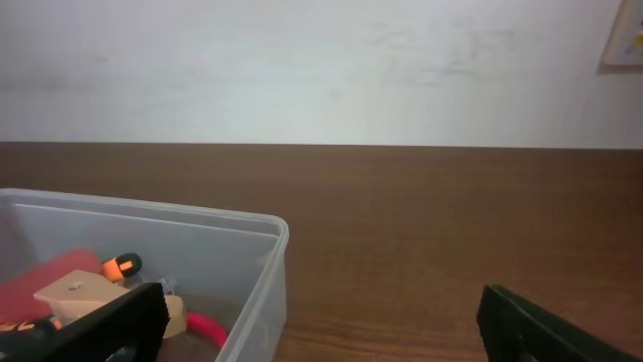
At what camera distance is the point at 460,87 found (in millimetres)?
557

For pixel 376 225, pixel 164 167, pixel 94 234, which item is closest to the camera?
pixel 94 234

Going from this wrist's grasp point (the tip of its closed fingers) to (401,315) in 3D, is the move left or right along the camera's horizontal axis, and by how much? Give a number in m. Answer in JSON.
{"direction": "right", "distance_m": 0.075}

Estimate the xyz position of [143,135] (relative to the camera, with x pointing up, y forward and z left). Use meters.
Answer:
(0.095, 0.696, 0.376)

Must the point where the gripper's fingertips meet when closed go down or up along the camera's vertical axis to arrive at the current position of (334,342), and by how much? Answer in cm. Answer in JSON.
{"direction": "down", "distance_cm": 10.1}

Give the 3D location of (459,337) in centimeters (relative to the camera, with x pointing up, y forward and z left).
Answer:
(-13.1, 27.0, -11.8)

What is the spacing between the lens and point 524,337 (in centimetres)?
7.3

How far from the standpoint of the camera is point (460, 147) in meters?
0.599

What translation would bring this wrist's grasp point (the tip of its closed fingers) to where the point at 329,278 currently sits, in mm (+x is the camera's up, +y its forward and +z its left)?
(-66, 240, -11)

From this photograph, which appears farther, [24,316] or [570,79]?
[570,79]

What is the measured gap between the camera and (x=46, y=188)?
1.768 ft

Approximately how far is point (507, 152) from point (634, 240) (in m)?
0.242

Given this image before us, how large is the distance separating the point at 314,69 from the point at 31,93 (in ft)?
1.994

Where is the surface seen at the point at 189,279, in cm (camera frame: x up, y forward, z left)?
(-9.4, 30.8, 12.3)

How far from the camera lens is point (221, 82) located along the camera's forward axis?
61.8 centimetres

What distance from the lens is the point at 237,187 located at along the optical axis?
51.0cm

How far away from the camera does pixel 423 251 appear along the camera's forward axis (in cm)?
36.3

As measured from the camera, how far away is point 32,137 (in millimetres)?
735

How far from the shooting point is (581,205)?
1.387 ft

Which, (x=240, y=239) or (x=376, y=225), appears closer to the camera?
(x=240, y=239)

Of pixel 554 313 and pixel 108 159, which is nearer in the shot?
pixel 554 313

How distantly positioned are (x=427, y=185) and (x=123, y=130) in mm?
630

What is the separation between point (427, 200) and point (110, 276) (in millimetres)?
378

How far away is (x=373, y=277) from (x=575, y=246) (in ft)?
0.753

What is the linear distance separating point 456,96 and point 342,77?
202 millimetres

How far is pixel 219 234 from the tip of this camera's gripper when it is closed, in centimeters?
19.8

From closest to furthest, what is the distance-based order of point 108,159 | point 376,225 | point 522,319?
point 522,319
point 376,225
point 108,159
